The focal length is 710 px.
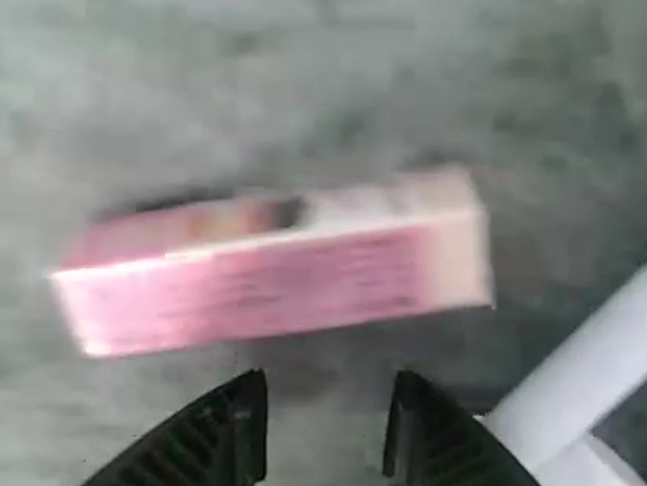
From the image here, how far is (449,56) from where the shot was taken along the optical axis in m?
0.106

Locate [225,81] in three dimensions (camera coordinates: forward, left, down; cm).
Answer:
(10.7, 1.4, -2.4)

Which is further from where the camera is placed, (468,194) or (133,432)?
(133,432)

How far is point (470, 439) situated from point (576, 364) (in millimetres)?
23

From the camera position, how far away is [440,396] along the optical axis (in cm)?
11.7

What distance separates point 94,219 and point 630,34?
0.085m

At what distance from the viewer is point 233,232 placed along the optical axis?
0.336ft

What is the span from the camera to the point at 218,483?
0.104 metres

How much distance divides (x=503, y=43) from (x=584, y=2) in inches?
0.48

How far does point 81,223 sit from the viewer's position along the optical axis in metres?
0.114

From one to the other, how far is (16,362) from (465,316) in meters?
0.077

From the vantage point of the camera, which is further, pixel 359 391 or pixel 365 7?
pixel 359 391

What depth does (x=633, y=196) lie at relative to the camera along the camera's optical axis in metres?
0.113

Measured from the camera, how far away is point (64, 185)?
0.368 feet

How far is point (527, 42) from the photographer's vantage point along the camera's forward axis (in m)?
0.105

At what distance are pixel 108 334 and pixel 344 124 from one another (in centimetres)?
4.7

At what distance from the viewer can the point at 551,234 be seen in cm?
11.5

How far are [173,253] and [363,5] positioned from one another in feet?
0.144

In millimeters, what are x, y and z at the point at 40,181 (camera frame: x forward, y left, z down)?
(112, 44, -9)

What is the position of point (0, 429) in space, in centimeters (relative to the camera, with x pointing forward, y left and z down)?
(12.8, 5.8, 3.4)

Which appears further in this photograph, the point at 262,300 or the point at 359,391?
the point at 359,391
